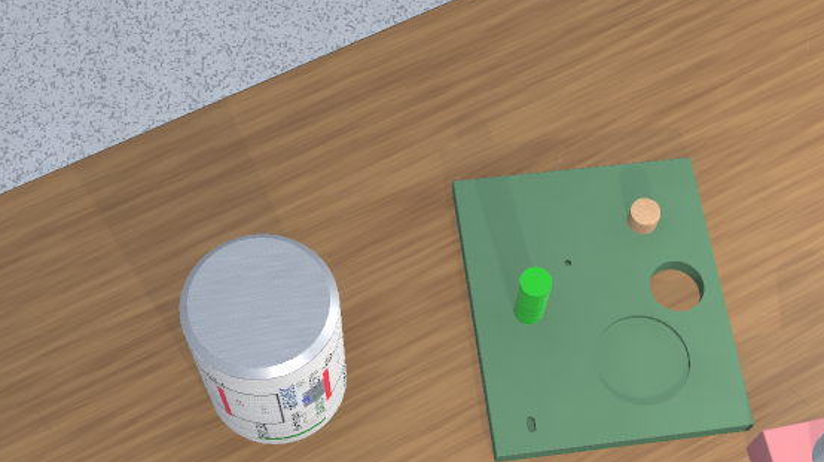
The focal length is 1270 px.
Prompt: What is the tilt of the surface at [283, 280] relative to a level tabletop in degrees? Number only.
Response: 0

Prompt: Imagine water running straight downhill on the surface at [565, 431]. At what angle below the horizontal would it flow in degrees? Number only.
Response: 0

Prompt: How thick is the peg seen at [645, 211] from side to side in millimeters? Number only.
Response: 17

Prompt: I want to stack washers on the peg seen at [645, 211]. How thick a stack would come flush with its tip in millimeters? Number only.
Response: 12

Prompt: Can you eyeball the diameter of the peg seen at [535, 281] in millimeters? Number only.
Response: 17

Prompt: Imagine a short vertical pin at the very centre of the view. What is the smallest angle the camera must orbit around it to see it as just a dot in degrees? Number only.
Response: 26

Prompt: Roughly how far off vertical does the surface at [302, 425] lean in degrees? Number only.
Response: 0

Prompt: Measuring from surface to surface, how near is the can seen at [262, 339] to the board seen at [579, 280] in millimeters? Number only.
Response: 73

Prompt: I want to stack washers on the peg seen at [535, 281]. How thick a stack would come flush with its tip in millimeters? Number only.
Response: 39

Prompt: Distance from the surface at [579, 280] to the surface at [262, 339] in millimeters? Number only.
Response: 205

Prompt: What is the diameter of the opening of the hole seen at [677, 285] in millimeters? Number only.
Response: 31

